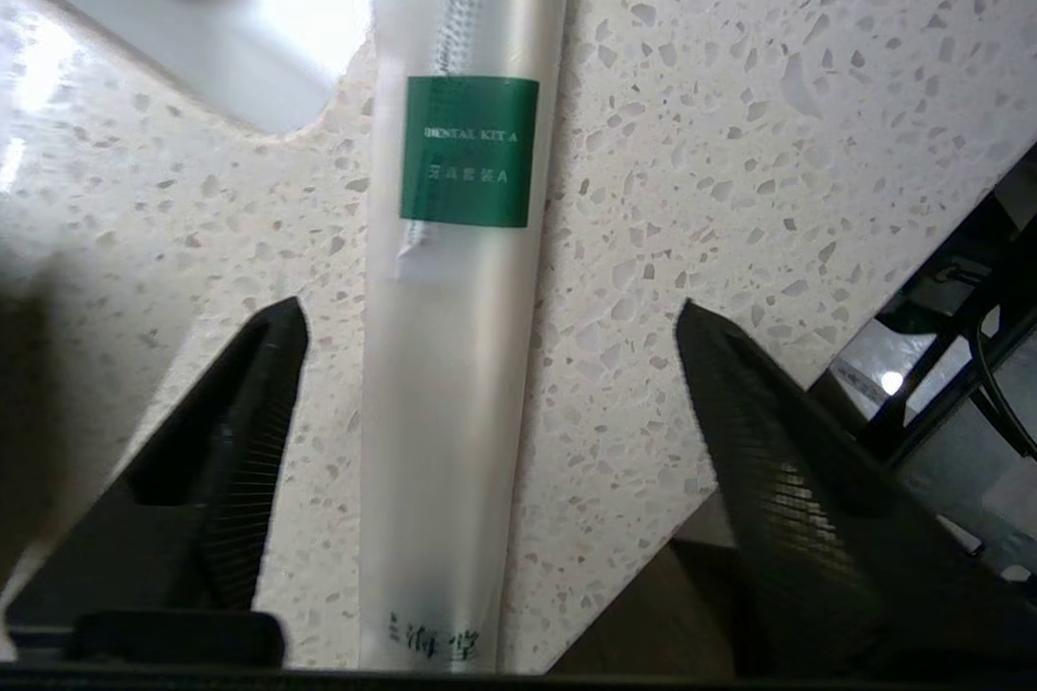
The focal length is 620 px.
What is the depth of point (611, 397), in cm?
14.8
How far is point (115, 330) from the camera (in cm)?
15.2
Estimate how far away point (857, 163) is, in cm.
13.0
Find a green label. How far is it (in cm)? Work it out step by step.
Location: (469, 137)
Edge pixels: (465, 224), (473, 76)
Apparent size = √((473 - 465)² + (224 - 76)²) = 148 px
Actual size ≈ 2.8 cm
Depth = focal length · actual size / apparent size = 620 · 2.8 / 148 = 11.7 cm
